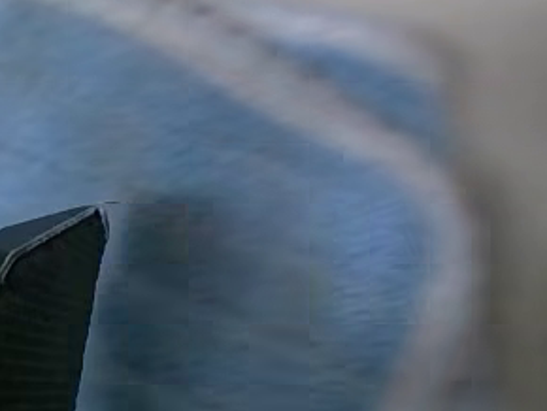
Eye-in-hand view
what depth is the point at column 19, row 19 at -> about 14.0 cm
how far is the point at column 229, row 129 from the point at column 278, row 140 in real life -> about 0.9 cm
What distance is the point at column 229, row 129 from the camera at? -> about 12.4 cm
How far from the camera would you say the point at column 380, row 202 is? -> about 11.6 cm
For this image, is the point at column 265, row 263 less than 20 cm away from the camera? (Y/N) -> Y
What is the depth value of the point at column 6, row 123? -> about 13.3 cm
